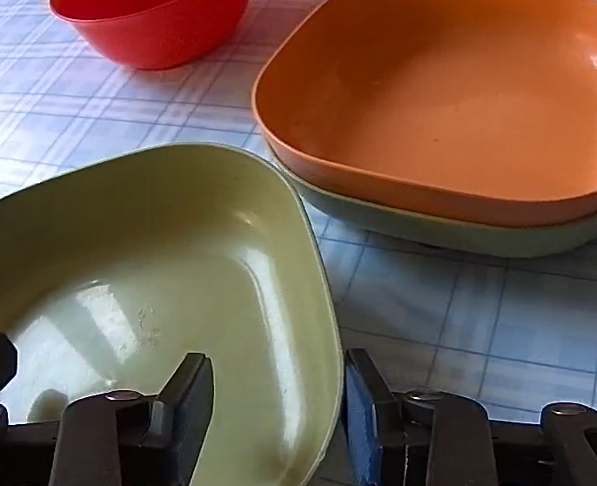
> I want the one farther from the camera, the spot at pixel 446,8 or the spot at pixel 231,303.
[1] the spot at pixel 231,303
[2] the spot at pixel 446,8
2
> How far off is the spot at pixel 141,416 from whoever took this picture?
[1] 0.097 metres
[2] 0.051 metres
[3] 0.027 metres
1
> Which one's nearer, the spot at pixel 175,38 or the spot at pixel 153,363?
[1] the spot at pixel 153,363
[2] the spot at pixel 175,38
1
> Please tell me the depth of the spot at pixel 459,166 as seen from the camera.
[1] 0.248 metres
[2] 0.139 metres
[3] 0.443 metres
1
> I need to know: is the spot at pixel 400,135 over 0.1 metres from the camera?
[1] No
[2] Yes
2
